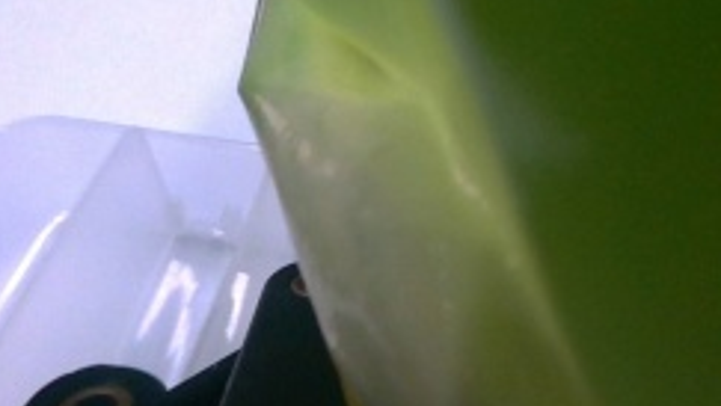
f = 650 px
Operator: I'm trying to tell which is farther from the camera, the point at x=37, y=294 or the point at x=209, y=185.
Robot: point at x=209, y=185
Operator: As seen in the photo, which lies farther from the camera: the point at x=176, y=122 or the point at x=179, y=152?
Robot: point at x=176, y=122
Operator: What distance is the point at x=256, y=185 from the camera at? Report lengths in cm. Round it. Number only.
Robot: 24
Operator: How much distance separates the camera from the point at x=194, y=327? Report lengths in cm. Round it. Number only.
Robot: 25
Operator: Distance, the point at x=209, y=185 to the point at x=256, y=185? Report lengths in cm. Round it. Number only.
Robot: 2
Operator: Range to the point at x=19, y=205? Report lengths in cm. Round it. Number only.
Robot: 25
